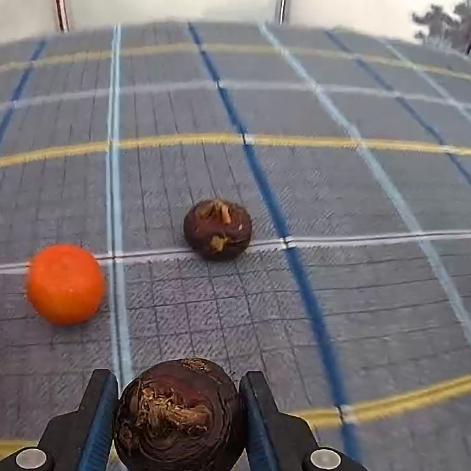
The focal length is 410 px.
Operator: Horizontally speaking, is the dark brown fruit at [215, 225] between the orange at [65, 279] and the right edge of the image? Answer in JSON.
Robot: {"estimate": "yes"}
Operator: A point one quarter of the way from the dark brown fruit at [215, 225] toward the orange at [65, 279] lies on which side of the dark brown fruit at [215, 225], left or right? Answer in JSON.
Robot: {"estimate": "left"}
